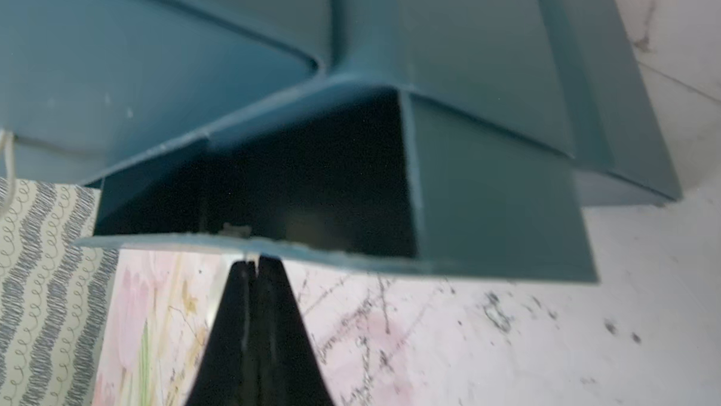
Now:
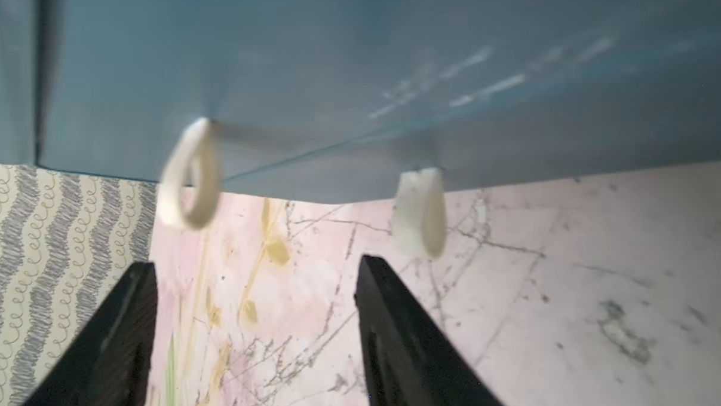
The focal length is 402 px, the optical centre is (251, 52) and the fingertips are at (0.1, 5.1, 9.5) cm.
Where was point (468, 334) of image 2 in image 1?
[401, 316]
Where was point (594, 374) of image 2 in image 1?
[478, 340]
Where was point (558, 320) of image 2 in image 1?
[459, 305]
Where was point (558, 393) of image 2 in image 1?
[457, 354]
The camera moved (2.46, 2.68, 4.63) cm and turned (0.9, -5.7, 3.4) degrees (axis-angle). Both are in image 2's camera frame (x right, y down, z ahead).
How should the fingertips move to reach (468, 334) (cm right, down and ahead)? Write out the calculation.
In image 1: (401, 316)
Lens distortion: small
Corrected for the turn = (401, 316) rotated by (-0.9, 5.7, -3.4) degrees = (467, 326)
Shift in y = 326 - 334 = -8 px, too small to triangulate
Estimated depth: about 14.1 cm
Right of the camera: about 7.6 cm
Down from the camera: about 9.2 cm
From the fingertips = (right, down, depth) - fingertips = (7.6, 9.2, 14.1) - (0.1, 5.1, 9.5) = (7.5, 4.1, 4.6) cm
Would the fingertips close on that exact spot? no
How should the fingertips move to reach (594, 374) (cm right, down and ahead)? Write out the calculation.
In image 1: (478, 340)
Lens distortion: small
Corrected for the turn = (478, 340) rotated by (-0.9, 5.7, -3.4) degrees = (556, 353)
Shift in x = 556 - 594 = -38 px
Pixels from centre = 556 - 251 = 305 px
Depth = (focal length * move right - pixels from centre * move ahead) / shift = (402 * 2.46 - 305 * 4.63) / (-38) = (988.92 - 1412.15) / (-38) = -423.23 / (-38) = 11.1 cm
Right of the camera: about 9.5 cm
Down from the camera: about 8.3 cm
From the fingertips = (right, down, depth) - fingertips = (9.5, 8.3, 11.1) - (0.1, 5.1, 9.5) = (9.4, 3.2, 1.6) cm
Would the fingertips close on that exact spot? no
